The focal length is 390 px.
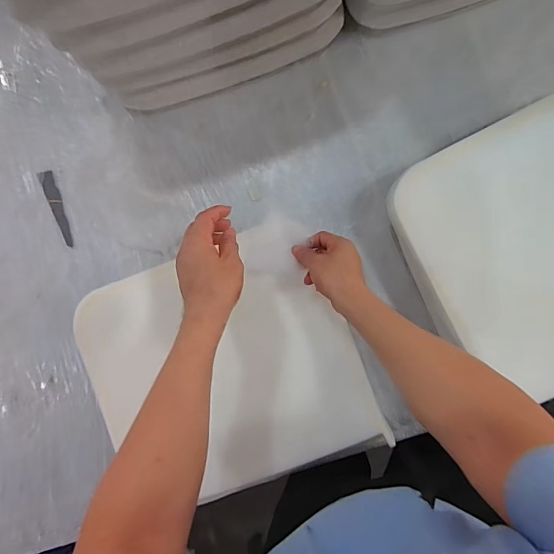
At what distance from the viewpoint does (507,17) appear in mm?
657

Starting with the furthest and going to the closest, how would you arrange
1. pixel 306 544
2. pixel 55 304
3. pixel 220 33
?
pixel 55 304 → pixel 220 33 → pixel 306 544

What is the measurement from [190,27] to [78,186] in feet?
1.221

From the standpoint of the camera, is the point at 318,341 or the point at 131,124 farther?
the point at 131,124

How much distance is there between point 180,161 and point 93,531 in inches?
23.76

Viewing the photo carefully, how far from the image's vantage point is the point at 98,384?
699 millimetres

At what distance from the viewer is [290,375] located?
681 millimetres

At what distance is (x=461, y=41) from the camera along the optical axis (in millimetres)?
685

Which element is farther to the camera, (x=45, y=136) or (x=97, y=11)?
(x=45, y=136)

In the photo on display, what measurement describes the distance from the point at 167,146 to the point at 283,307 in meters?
0.390

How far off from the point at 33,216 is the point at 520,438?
2.811ft

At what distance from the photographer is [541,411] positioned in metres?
0.363

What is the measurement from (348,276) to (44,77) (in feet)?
2.344

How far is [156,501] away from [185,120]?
0.649 meters

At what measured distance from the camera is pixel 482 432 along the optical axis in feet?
1.206

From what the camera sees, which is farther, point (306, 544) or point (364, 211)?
point (364, 211)

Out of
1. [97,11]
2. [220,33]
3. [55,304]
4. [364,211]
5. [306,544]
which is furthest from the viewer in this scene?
[55,304]

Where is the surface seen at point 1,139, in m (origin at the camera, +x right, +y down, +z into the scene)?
(-0.540, -0.271, 0.788)

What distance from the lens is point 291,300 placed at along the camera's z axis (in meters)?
0.661

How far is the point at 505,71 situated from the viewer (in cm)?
65.7

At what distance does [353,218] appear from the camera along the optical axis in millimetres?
709

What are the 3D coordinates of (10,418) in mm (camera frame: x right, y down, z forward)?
(-515, 275, 791)

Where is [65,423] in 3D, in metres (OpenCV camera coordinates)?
(-0.407, 0.282, 0.784)
